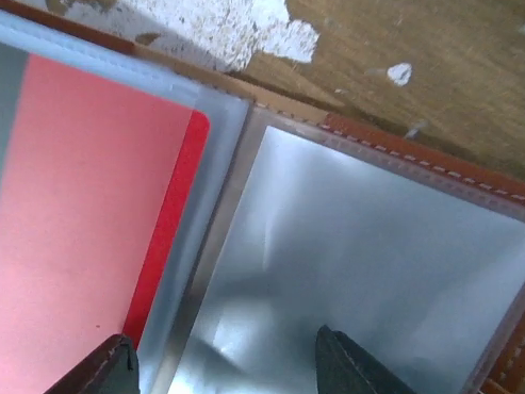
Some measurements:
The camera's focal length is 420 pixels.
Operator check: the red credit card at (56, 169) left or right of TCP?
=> left
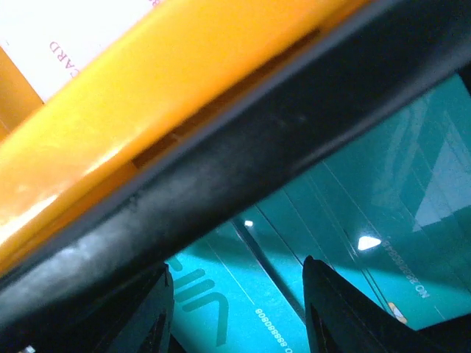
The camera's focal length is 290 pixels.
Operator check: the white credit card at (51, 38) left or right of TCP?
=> left
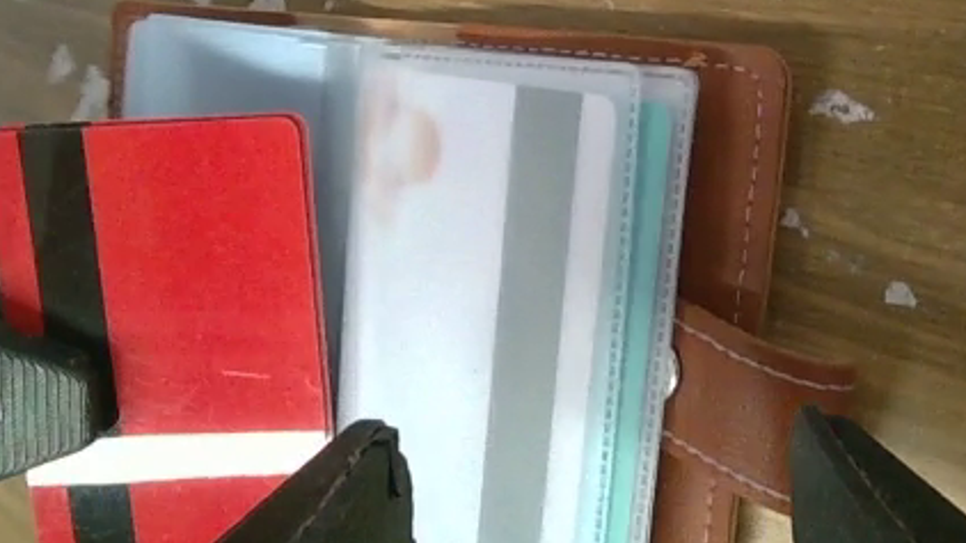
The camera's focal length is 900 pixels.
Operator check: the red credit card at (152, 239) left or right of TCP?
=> left
